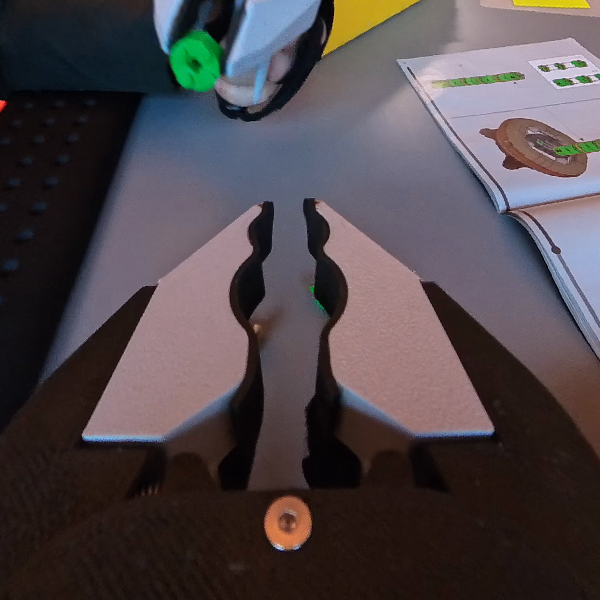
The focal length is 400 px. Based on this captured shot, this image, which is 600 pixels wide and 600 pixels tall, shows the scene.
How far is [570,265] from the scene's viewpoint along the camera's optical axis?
218mm

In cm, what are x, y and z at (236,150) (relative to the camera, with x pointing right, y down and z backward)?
(-4.7, -11.3, -28.5)

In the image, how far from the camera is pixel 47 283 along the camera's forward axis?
0.212 m

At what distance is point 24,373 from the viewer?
192 millimetres

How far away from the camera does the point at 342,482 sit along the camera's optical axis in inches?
7.08

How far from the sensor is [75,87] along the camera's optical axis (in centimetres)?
29.0

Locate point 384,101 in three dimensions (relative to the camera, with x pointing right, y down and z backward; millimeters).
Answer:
(69, -167, -313)

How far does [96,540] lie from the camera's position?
0.175 feet

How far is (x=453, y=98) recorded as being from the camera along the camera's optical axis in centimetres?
31.3

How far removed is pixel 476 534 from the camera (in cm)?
5.4

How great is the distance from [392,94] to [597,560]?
0.336 meters

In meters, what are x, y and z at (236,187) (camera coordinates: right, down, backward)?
(-0.044, -0.079, -0.266)

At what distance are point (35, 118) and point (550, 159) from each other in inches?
14.46

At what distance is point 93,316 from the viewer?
0.717ft
